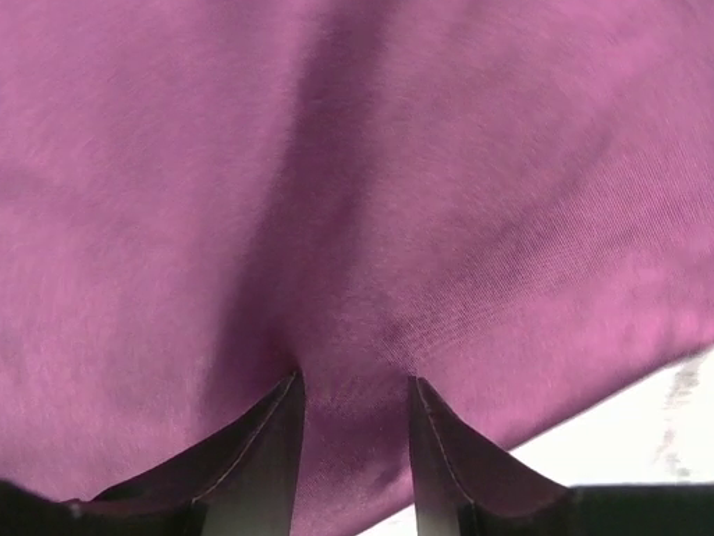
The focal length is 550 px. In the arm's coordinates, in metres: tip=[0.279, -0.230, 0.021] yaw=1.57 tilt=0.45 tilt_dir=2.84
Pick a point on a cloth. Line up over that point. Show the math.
Cloth: pixel (508, 191)
Where the gripper would land: (353, 382)
Gap right in the picture ≈ 0.040 m
Gap up in the picture ≈ 0.052 m
Picture right, in the arm's axes = (cos(yaw), sin(yaw)) = (cos(1.57), sin(1.57)) = (0.001, 1.000)
Picture up, in the arm's axes = (-sin(yaw), cos(yaw)) = (-1.000, 0.001)
Move = gap right · picture right + gap up · picture up = 0.040 · (0.001, 1.000) + 0.052 · (-1.000, 0.001) = (-0.052, 0.040) m
New position = tip + move = (0.279, -0.230) + (-0.052, 0.040) = (0.227, -0.190) m
Distance to move = √((-0.052)² + 0.040²) = 0.066 m
Lined up before the move (within 0.02 m)? 0.066 ≥ 0.02, so no
